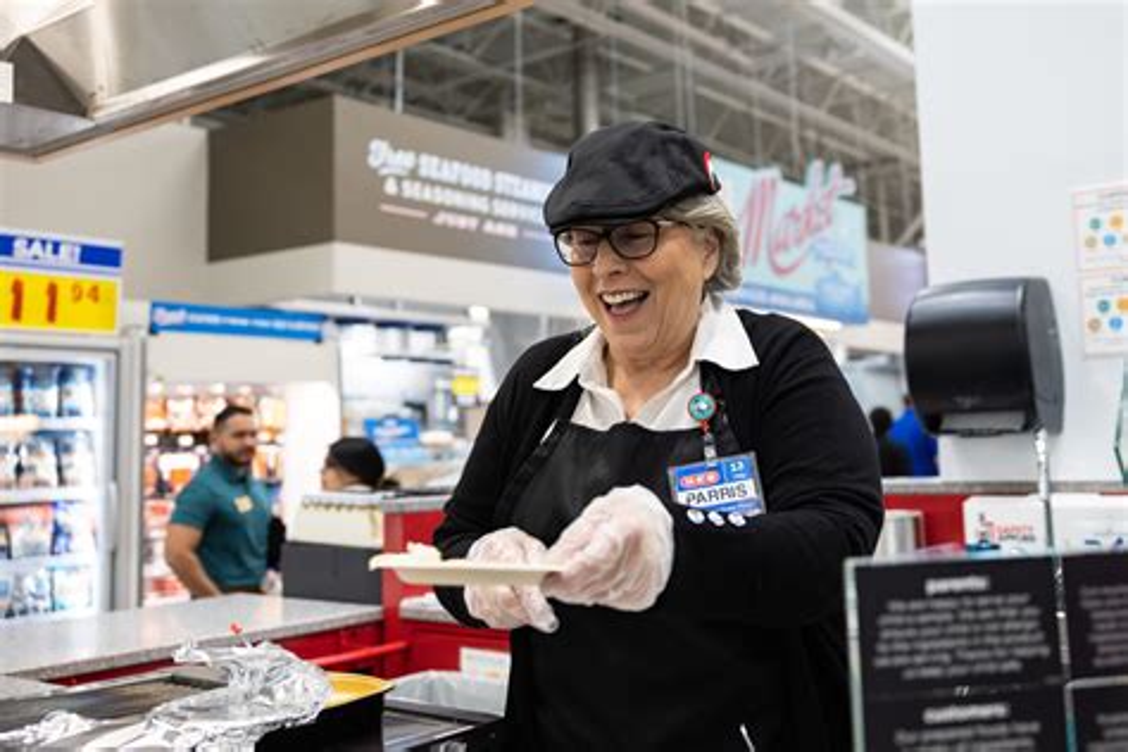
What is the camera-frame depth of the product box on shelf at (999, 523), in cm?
287.9
